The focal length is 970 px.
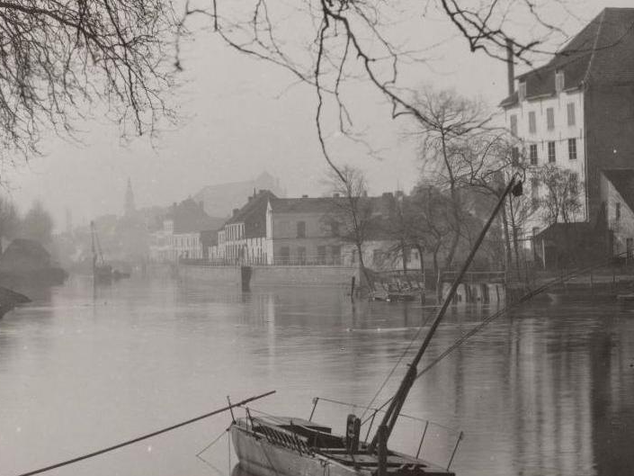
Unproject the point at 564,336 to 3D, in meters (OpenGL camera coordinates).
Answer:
(9.32, -3.70, -36.62)

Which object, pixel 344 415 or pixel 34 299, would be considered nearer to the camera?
pixel 344 415

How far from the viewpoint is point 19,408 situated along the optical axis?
74.8 ft

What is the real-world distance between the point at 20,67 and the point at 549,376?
774 inches

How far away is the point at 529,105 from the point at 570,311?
2459 centimetres

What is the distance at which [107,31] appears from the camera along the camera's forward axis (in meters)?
9.25

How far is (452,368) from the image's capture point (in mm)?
28728

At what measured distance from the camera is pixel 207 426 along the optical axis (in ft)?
65.7

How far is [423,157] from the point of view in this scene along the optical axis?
10.7m

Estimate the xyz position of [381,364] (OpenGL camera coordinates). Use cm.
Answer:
(196, -385, -2942)

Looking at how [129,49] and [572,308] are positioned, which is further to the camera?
[572,308]

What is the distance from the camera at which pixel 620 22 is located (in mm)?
58737

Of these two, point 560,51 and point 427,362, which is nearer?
point 560,51

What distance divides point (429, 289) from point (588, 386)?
129ft

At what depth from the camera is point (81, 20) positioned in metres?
7.05

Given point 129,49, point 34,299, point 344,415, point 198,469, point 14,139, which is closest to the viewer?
point 129,49

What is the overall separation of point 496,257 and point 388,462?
4942 centimetres

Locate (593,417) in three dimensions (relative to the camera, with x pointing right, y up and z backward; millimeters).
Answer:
(5744, -3730, -20144)

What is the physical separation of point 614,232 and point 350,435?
46.4 m

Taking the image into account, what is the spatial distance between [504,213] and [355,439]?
38.2 metres

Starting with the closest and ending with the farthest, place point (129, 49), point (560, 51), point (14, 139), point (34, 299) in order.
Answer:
point (560, 51)
point (129, 49)
point (14, 139)
point (34, 299)

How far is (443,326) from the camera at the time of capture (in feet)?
138

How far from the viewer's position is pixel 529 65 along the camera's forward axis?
5147 millimetres
